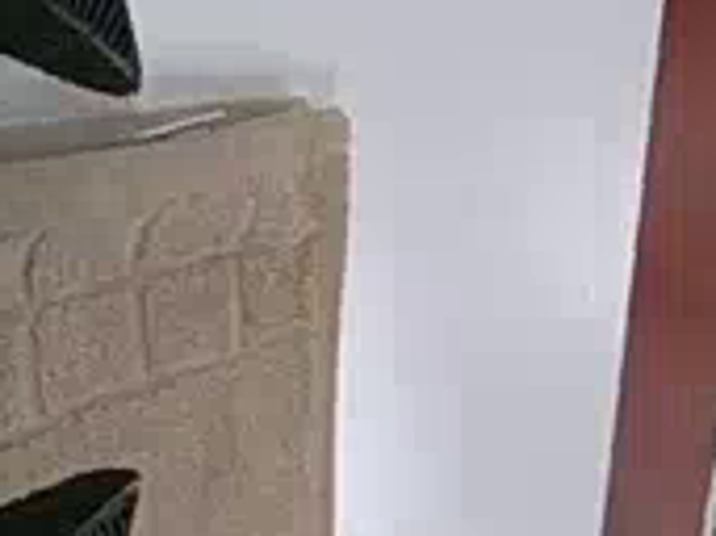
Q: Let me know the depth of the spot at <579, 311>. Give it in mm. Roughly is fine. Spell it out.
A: four hundred thirty-five millimetres
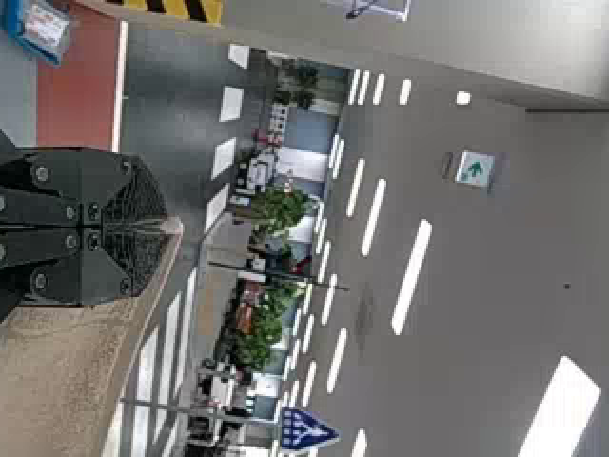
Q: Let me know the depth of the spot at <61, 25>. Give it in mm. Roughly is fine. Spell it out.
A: one thousand seven hundred fifty-one millimetres
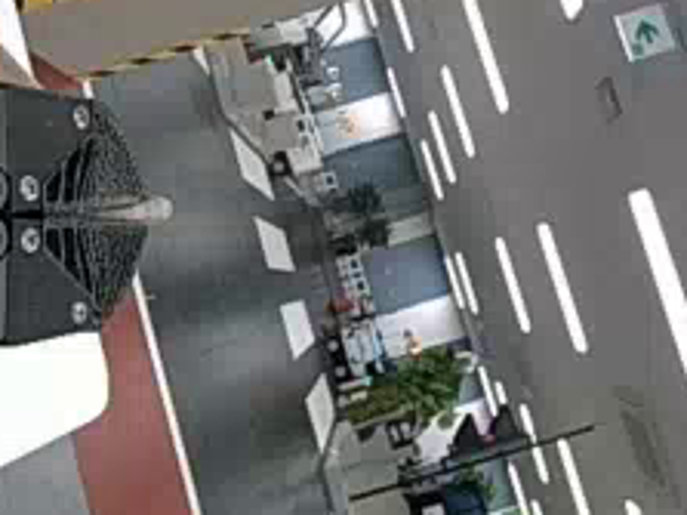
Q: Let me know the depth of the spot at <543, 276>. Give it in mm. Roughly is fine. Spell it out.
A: seven thousand fourteen millimetres
